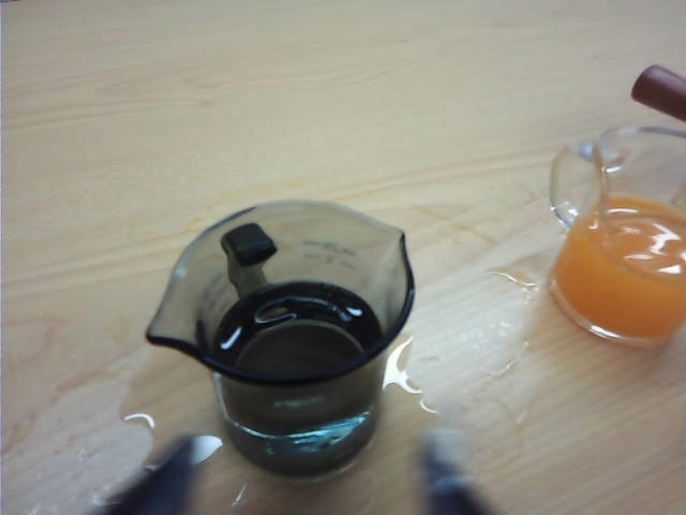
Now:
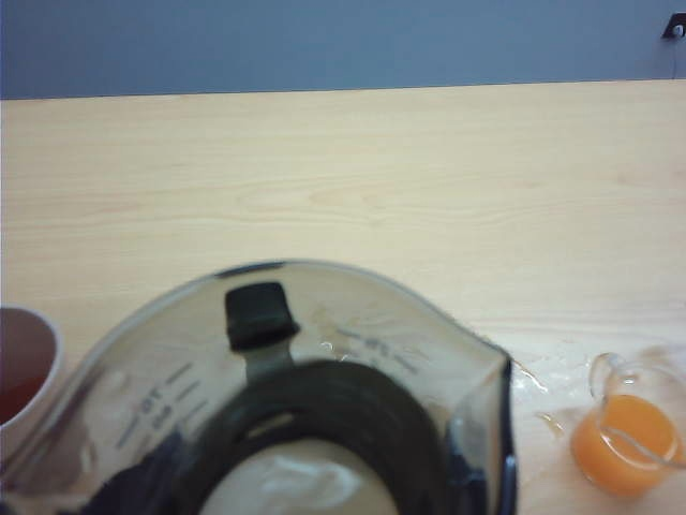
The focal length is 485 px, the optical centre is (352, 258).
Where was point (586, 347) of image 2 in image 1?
[526, 181]
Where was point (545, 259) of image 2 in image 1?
[441, 104]
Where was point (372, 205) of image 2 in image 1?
[198, 85]
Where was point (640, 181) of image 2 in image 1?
[520, 24]
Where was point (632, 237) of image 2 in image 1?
[533, 69]
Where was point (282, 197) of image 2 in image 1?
[56, 96]
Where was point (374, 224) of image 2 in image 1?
[204, 105]
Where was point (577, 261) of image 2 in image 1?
[480, 100]
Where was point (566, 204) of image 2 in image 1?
[448, 52]
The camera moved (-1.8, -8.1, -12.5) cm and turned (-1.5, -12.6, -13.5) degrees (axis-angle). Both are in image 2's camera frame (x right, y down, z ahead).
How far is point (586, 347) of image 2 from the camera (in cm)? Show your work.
Same point in image 1: (526, 181)
Lens distortion: small
With the camera's turn undone = (526, 181) rotated by (1.5, 12.6, 13.5) degrees = (676, 220)
Parallax in y = 220 - 347 = -127 px
Pixels from centre = 220 - 258 = -38 px
Depth = (focal length * move down - pixels from centre * move ahead) / parallax = (485 * (-8.1) - (-38) * (-12.5)) / (-127) = (-3928.5 - 475) / (-127) = -4403.5 / (-127) = 34.7 cm
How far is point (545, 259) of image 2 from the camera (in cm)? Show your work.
Same point in image 1: (441, 104)
Lens distortion: small
With the camera's turn undone = (441, 104) rotated by (1.5, 12.6, 13.5) degrees = (597, 118)
Parallax in y = 118 - 259 = -141 px
Pixels from centre = 118 - 258 = -140 px
Depth = (focal length * move down - pixels from centre * move ahead) / parallax = (485 * (-8.1) - (-140) * (-12.5)) / (-141) = (-3928.5 - 1750) / (-141) = -5678.5 / (-141) = 40.3 cm
